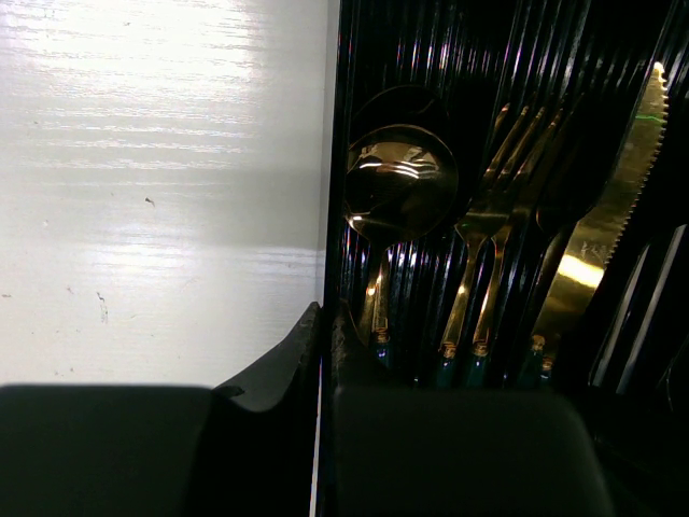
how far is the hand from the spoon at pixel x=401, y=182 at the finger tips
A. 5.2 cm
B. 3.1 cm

A

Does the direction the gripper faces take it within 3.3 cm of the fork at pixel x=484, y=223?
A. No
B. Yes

A

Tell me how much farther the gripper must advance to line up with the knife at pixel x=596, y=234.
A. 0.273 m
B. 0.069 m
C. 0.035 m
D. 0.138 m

C

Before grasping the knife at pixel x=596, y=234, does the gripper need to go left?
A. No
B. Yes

A

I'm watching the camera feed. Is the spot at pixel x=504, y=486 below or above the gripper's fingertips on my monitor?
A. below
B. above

A

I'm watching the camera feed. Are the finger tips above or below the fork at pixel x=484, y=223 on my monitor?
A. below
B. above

A

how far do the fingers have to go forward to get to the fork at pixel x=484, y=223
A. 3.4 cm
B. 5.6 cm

A

